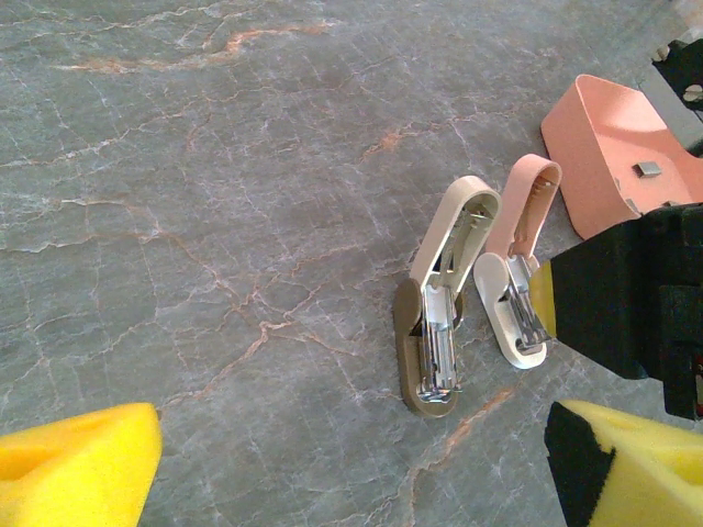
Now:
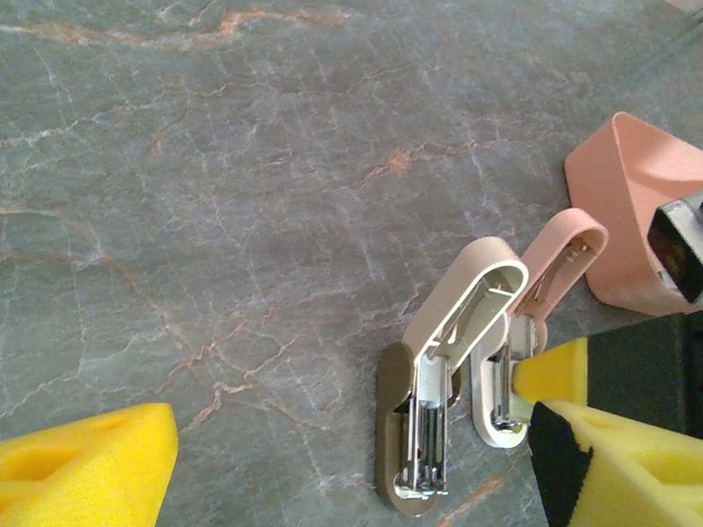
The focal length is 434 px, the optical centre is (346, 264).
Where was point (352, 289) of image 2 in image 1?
[363, 244]
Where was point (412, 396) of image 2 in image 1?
[423, 319]
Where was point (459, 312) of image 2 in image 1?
[451, 242]
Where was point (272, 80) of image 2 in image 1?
[276, 84]
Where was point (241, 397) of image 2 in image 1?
[282, 332]
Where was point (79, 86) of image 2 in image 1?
[125, 104]
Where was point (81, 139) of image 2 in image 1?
[132, 145]
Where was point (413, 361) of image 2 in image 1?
[420, 289]
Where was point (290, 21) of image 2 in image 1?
[284, 34]
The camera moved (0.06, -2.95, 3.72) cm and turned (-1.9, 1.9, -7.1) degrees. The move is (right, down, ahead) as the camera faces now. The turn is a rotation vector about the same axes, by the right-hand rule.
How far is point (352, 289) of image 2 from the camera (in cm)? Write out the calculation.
Match in image 1: (363, 244)
Lens distortion: small
Without the rotation = (363, 244) rotated by (1.9, -1.9, 7.1) degrees = (352, 231)
Disparity in y = 231 − 289 = -58 px
Pixels from centre = 231 − 264 = -33 px
Depth = (focal length × move down − pixels from centre × move ahead) / disparity = (434 × (-2.95) − (-33) × 3.72) / (-58) = (-1280.3 − (-122.76)) / (-58) = -1157.54 / (-58) = 20.0 cm
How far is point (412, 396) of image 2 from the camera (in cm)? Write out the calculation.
Match in image 1: (423, 319)
Lens distortion: small
Without the rotation = (423, 319) rotated by (1.9, -1.9, 7.1) degrees = (402, 312)
Disparity in y = 312 − 396 = -84 px
Pixels from centre = 312 − 264 = 48 px
Depth = (focal length × move down − pixels from centre × move ahead) / disparity = (434 × (-2.95) − 48 × 3.72) / (-84) = (-1280.3 − 178.56) / (-84) = -1458.86 / (-84) = 17.4 cm
